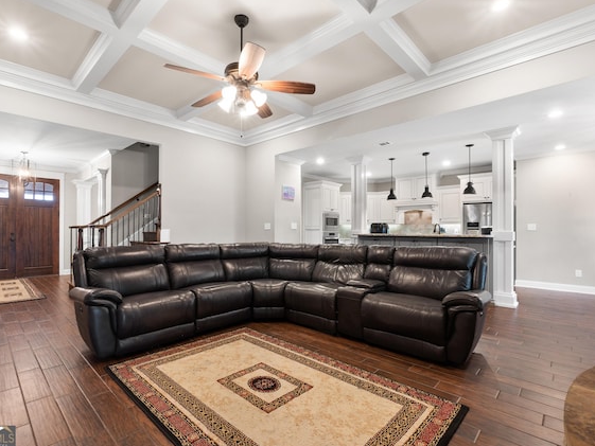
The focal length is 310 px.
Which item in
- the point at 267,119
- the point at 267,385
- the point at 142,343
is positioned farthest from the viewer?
the point at 267,119

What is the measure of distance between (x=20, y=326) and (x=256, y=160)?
168 inches

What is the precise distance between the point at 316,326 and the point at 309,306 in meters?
0.23

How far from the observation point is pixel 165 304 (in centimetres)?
295

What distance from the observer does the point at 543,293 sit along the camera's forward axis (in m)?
5.69

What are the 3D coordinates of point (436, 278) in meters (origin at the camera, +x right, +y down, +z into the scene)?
(1.43, 0.57, 3.24)

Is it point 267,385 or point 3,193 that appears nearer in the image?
point 267,385

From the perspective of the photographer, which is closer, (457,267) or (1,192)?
(457,267)

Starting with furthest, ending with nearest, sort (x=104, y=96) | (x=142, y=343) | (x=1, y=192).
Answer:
(x=1, y=192), (x=104, y=96), (x=142, y=343)

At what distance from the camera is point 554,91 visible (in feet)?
10.5

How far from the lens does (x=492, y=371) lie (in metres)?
2.55

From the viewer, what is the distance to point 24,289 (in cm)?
552

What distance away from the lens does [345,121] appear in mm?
4681

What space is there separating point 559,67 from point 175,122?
4.98 meters

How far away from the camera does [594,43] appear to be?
2874 millimetres

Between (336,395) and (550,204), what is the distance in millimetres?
6520

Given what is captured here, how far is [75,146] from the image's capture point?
17.9 ft

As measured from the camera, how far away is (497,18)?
2819 mm

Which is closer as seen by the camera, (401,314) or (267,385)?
(267,385)

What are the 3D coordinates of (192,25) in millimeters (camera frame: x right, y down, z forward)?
(-993, -1862, 2861)

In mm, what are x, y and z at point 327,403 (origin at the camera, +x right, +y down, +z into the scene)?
(192, 1178, 2022)

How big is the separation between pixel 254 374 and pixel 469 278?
224 centimetres

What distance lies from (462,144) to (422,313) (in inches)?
171
